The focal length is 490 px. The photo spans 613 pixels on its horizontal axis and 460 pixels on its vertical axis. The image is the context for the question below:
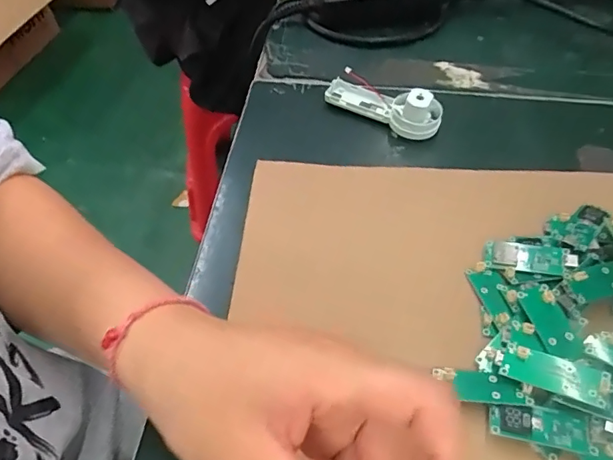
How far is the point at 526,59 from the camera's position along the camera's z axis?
17.74 inches

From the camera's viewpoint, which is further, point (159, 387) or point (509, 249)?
point (509, 249)

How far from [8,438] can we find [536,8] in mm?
509

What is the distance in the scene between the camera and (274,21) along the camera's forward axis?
468 millimetres

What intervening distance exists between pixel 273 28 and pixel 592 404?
399 millimetres

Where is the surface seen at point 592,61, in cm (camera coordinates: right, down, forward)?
(26.1, -15.4, 44.4)

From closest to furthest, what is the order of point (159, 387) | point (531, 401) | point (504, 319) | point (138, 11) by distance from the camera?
point (159, 387)
point (531, 401)
point (504, 319)
point (138, 11)

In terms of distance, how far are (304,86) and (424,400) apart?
319 mm

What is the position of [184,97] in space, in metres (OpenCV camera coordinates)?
(-0.245, -0.266, 0.991)

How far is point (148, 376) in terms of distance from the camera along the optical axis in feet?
0.608

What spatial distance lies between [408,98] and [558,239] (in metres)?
0.146

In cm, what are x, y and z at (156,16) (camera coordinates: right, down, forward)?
(-24.2, -34.6, 80.3)

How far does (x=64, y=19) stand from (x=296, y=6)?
5.208ft

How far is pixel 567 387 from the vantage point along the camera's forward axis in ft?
0.778

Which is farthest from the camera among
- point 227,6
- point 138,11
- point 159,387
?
point 138,11

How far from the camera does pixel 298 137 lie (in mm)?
425

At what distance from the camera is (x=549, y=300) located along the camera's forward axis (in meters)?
0.265

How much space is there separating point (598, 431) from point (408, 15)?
1.260 ft

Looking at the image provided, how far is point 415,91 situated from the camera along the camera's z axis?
0.363 metres

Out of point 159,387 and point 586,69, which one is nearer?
point 159,387

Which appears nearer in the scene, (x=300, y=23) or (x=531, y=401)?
(x=531, y=401)

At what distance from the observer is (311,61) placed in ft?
1.404

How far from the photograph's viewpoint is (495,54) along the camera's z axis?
17.78 inches
